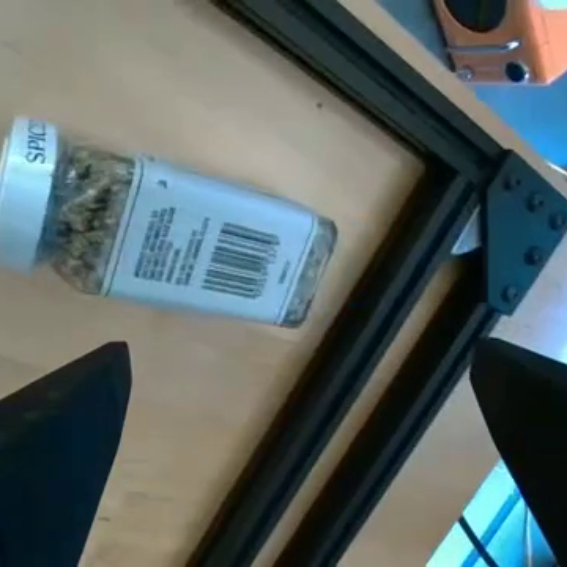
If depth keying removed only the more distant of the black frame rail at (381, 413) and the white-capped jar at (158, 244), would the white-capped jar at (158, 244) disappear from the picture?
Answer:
No.
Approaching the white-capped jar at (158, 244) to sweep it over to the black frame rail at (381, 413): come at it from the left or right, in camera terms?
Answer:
Left.
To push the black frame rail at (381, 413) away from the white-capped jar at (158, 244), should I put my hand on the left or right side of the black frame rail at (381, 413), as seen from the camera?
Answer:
Left.
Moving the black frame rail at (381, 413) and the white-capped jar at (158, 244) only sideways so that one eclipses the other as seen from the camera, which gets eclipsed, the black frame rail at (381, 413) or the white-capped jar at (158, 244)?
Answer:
The black frame rail.
